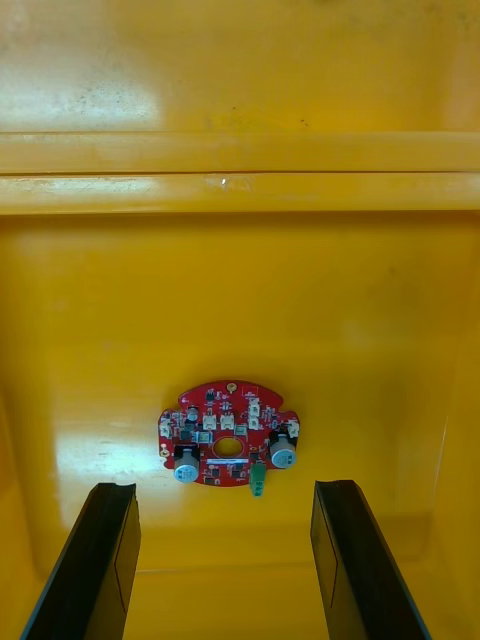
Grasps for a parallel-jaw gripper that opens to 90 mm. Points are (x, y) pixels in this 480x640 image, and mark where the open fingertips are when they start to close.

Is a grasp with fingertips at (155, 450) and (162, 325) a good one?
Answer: No

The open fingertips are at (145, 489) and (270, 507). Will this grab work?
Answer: No

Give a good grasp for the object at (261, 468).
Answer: [[150, 460], [278, 479]]

